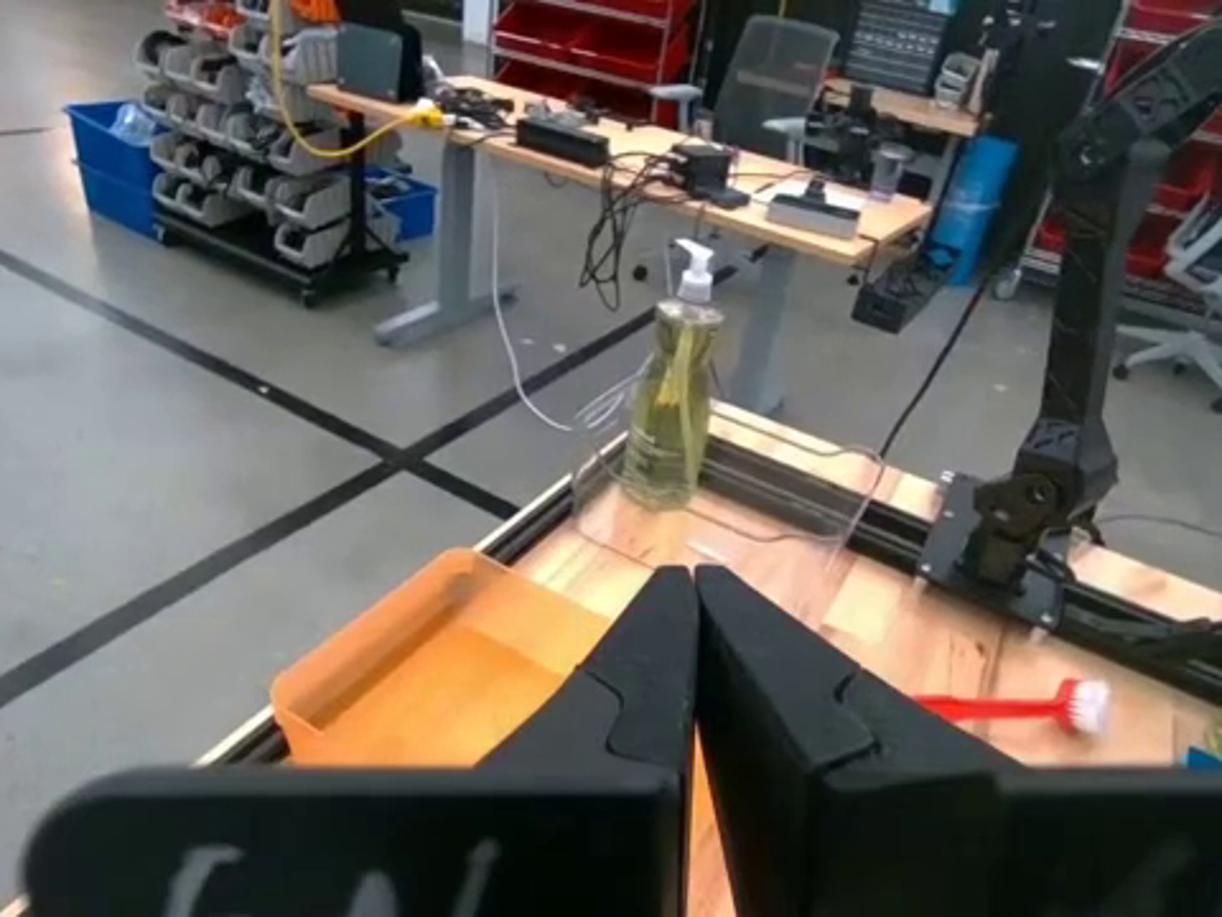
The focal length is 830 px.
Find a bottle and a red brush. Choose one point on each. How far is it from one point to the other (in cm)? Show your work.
Bottle: pixel (663, 457), depth ≈ 75.7 cm
Red brush: pixel (1078, 709), depth ≈ 62.0 cm
Offset in the image plane ≈ 36.3 cm
Depth offset = 75.7 - 62.0 = 13.7 cm
Straight-line distance = √(offset in the image plane² + depth offset²) = √(36.3² + 13.7²) = 38.8 cm
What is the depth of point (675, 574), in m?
0.103
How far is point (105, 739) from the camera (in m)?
1.449
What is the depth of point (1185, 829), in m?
0.034
